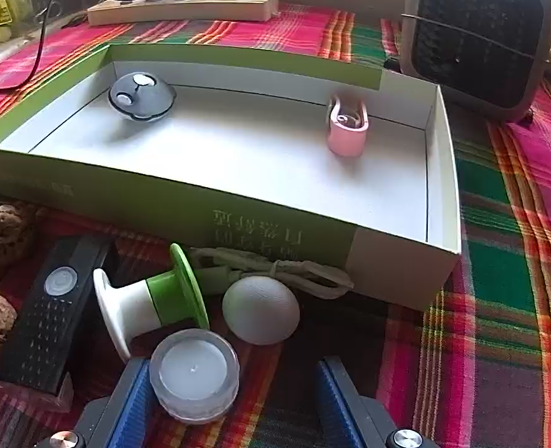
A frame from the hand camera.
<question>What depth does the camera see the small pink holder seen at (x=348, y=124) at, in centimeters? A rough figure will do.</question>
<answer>21 cm</answer>
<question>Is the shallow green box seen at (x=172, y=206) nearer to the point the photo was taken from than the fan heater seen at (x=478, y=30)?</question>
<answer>yes</answer>
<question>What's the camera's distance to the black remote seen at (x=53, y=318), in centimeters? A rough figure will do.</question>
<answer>11 cm</answer>
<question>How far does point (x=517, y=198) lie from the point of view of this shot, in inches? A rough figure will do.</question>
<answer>8 in</answer>
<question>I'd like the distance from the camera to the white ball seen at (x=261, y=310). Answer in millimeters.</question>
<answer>118 mm</answer>
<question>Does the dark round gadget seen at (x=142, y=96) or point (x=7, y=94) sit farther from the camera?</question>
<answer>point (x=7, y=94)</answer>
